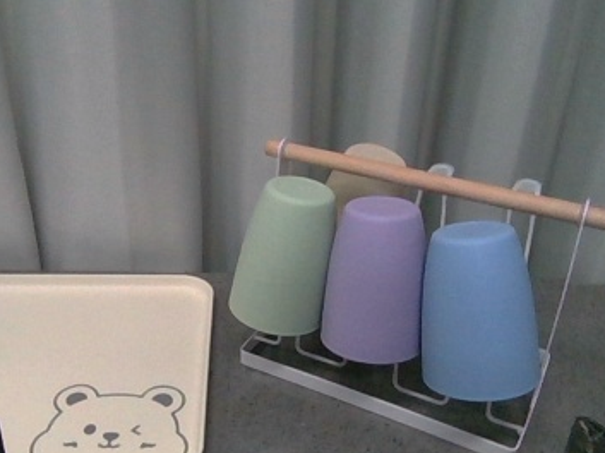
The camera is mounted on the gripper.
1. What's the depth of the spot at column 324, row 287 in this frame? Report lengths in cm. Just the number.
52.1
2. The spot at column 117, row 198 or the spot at column 489, row 371: which one is farther away from the camera?
spot at column 117, row 198
3. The spot at column 136, row 227 to the spot at column 119, row 350, how far? Report lengths in cm. Just the number.
14.8
4. Depth of the spot at column 136, row 227 from the viewer? Report lengths in cm. Just the number.
68.4
5. Depth order question: does the spot at column 281, row 283 come after the spot at column 473, row 4 going away from the camera?
No.
6. How far is the spot at column 281, row 283 to the spot at column 473, row 4? Report lengths in cm. Just the number.
33.6
7. Quick one: depth of the spot at column 119, row 350? Report lengths in cm. Just the number.
58.4
8. Estimate the true distance between the spot at column 117, row 198 and the spot at column 324, row 287. Report lengths in cm. Just the number.
25.9
